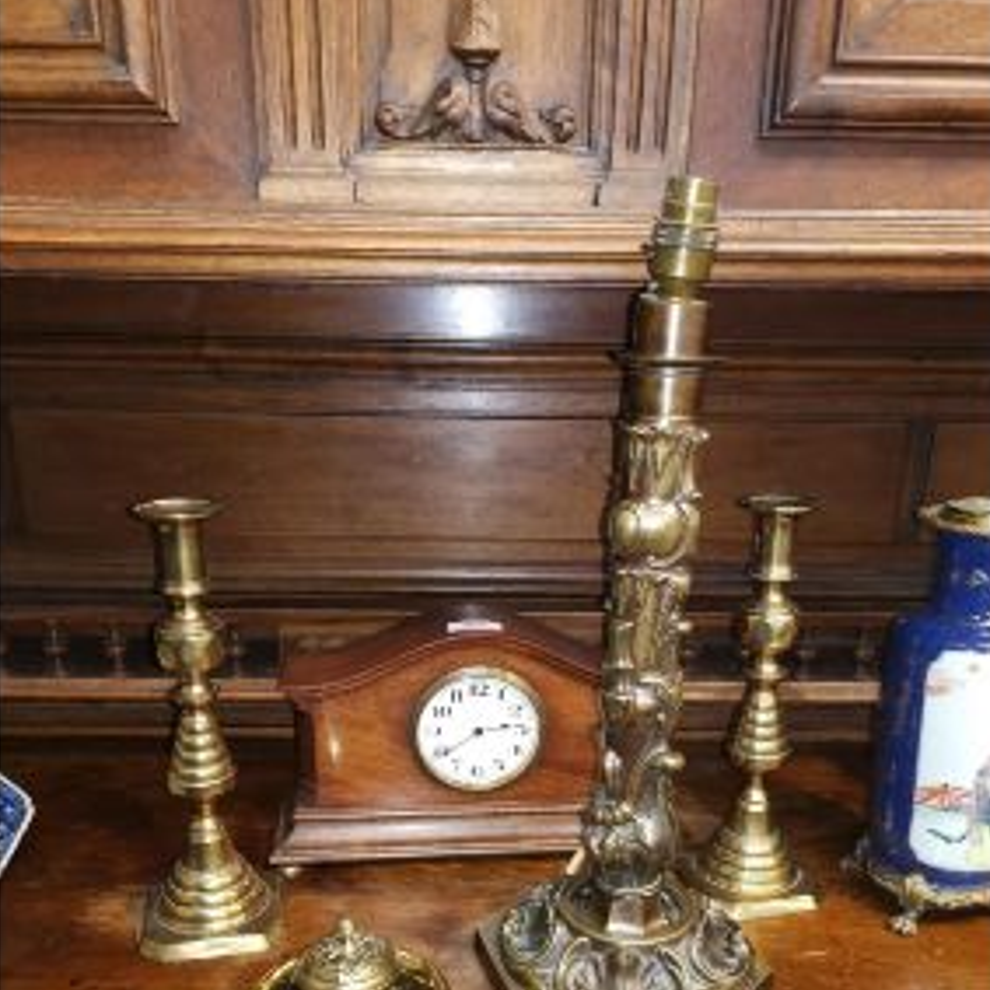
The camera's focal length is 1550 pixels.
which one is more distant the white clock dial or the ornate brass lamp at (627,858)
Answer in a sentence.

Between the white clock dial and the ornate brass lamp at (627,858), the more distant from the lens is the white clock dial.

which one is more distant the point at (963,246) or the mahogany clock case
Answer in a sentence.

Between the point at (963,246) and the mahogany clock case, the more distant from the lens is the mahogany clock case.

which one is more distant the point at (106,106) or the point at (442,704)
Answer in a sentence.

Between the point at (106,106) and the point at (442,704), the more distant from the lens is the point at (442,704).

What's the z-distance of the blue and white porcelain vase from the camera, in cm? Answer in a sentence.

The image puts the blue and white porcelain vase at a depth of 90.2 cm.

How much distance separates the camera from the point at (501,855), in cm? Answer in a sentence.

The z-distance from the camera to the point at (501,855) is 101.4 cm.

